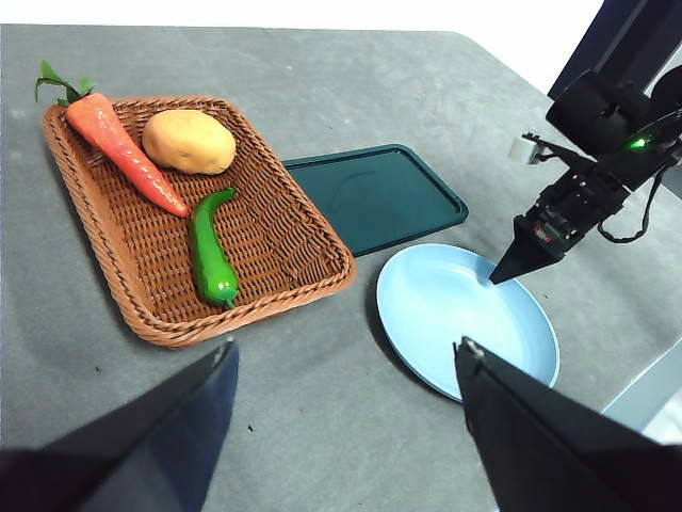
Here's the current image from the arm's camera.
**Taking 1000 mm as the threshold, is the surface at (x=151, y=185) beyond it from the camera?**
no

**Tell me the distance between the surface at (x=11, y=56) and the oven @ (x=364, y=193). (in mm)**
not in view

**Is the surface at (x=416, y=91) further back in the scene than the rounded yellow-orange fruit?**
yes

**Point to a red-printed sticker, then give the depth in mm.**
not visible

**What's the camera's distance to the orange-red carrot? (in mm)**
452 mm

